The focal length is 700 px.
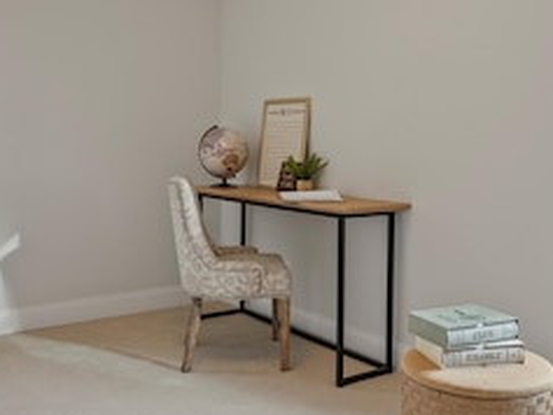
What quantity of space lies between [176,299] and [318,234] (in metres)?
1.28

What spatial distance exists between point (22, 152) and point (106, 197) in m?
0.58

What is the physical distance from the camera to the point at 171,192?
3.40m

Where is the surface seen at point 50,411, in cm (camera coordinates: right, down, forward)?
(-92, 82, 298)

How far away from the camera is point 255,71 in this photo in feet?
14.5

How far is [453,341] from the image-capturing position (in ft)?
7.05

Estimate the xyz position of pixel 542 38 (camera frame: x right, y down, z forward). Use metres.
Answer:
(1.05, -0.67, 2.65)

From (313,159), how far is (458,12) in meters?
1.22

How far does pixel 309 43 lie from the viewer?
3.95 m

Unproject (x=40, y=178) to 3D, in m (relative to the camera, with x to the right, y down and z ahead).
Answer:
(-1.39, -0.19, 4.19)

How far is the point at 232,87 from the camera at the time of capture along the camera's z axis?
15.3 ft

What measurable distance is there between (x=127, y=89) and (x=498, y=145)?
8.21ft

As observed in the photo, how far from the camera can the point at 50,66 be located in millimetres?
4148

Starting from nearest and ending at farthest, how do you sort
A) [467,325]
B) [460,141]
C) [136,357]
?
1. [467,325]
2. [460,141]
3. [136,357]

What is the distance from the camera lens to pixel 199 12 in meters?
4.67

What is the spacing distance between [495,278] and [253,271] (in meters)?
1.12

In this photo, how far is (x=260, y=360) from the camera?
142 inches

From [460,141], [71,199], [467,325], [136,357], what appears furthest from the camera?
[71,199]

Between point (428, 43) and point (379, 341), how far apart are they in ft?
4.94

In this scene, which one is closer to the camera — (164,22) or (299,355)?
(299,355)

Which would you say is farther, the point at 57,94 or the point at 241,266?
the point at 57,94

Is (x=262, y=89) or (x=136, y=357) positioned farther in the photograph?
(x=262, y=89)

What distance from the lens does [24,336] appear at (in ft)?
13.3
